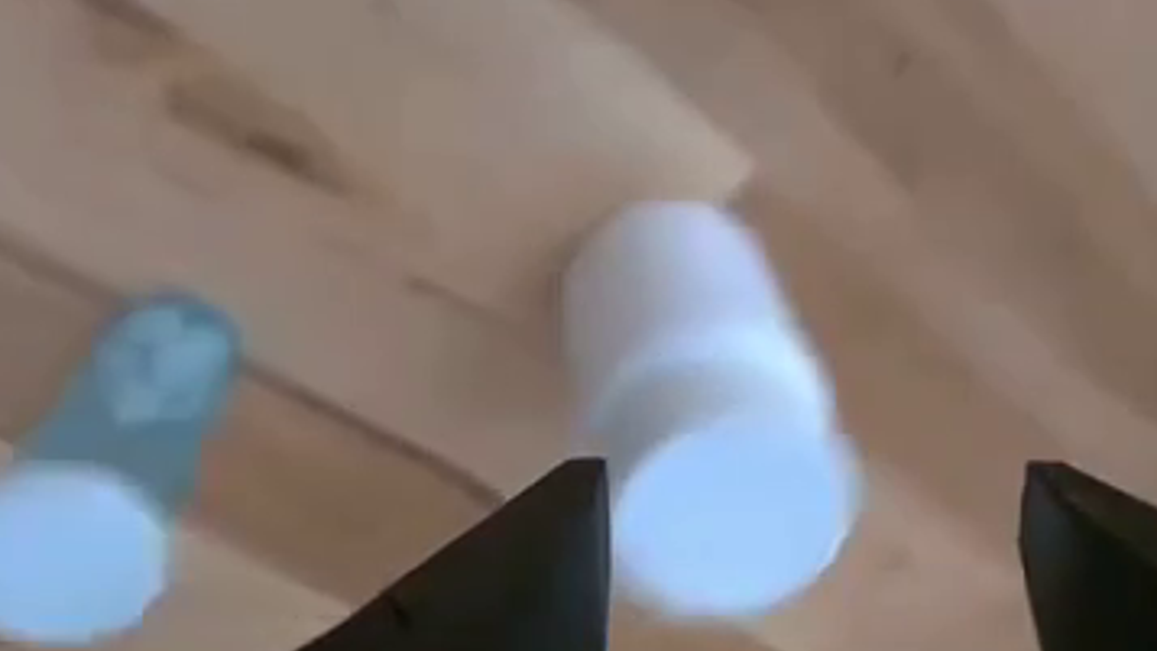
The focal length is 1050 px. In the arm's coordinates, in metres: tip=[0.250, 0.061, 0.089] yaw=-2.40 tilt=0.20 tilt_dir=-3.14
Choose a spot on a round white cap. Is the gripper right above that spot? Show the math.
Round white cap: at (53, 558)
Where the gripper would land: (704, 171)
Gap right in the image ≈ -0.097 m
Gap up in the image ≈ -0.028 m
Image right, in the arm's axes = (cos(yaw), sin(yaw)) = (cos(-2.40), sin(-2.40)) = (-0.737, -0.675)
Image up, in the arm's axes = (-sin(yaw), cos(yaw)) = (0.675, -0.737)
Move = gap right × image right + gap up × image up = -0.097 × (-0.737, -0.675) + (-0.028) × (0.675, -0.737) = (0.053, 0.086) m
Goal = tip + move = (0.250, 0.061) + (0.053, 0.086) = (0.303, 0.147) m
Length of the move = √(0.053² + 0.086²) = 0.101 m
Lined up (within 0.02 m)? 0.101 ≥ 0.02, so no
